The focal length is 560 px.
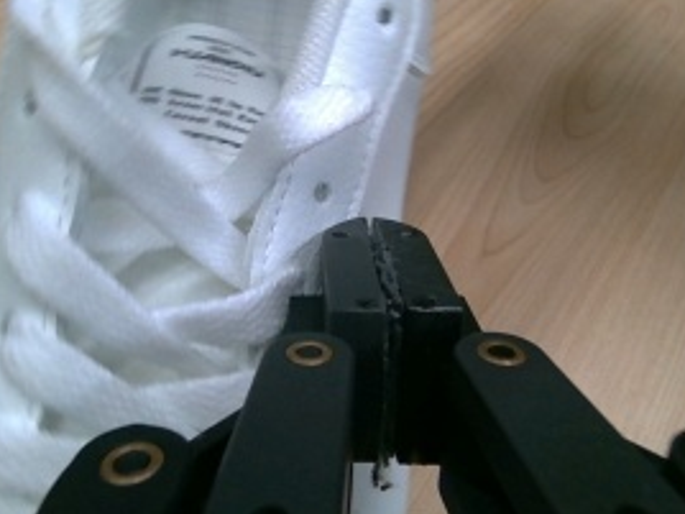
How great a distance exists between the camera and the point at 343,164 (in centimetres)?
11.0

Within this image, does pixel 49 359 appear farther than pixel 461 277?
No

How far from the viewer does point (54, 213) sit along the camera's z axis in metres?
0.099

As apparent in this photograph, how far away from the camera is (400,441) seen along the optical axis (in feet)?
0.277

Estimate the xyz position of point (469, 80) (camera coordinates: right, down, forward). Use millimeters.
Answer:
(52, -73, 231)

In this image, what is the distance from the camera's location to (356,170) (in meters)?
0.112

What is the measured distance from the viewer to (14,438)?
97 millimetres

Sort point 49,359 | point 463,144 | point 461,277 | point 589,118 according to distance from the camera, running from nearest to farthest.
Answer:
point 49,359 < point 461,277 < point 463,144 < point 589,118

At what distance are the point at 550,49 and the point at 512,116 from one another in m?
0.050

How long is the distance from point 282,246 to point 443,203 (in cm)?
10.9

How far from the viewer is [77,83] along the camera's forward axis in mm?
97

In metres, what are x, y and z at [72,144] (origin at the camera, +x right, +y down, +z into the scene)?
(-0.049, -0.021, 0.099)

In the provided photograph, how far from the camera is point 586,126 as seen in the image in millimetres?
242

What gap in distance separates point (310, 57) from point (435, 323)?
56mm

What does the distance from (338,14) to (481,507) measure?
0.086m

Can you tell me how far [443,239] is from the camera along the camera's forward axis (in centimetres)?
19.7

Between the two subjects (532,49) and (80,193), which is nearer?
(80,193)

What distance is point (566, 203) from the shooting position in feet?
0.725

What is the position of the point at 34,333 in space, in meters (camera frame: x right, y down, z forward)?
(-0.056, 0.014, 0.097)

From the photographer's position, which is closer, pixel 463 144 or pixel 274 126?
pixel 274 126

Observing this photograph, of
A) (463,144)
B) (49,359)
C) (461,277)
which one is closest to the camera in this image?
(49,359)

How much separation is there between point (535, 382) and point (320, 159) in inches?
2.30
